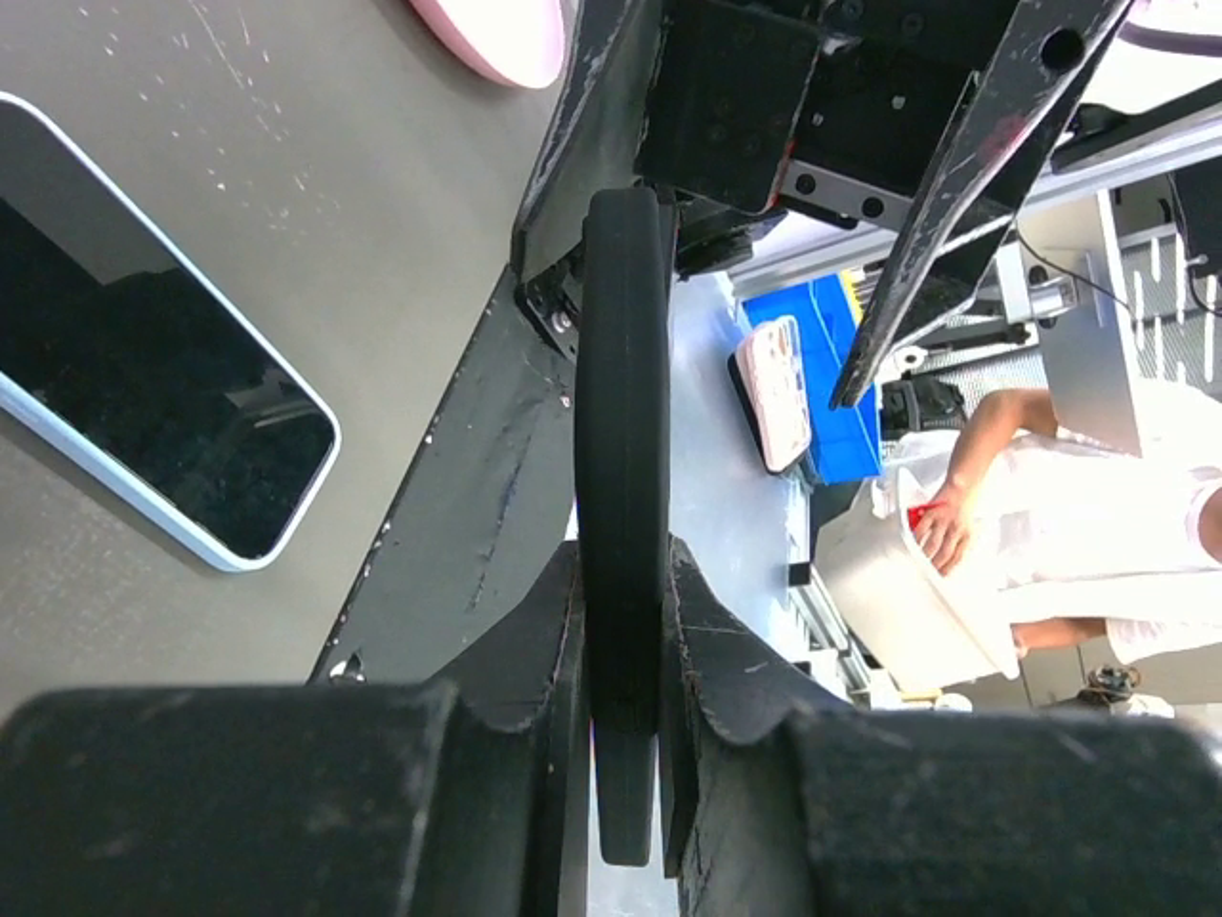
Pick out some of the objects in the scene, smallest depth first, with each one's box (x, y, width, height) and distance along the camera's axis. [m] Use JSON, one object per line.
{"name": "light blue smartphone", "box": [0, 92, 340, 479], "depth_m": 0.226}
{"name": "pink bowl", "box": [411, 0, 156, 90], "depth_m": 0.498}
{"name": "pink smartphone", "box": [735, 317, 76, 157], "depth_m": 0.800}

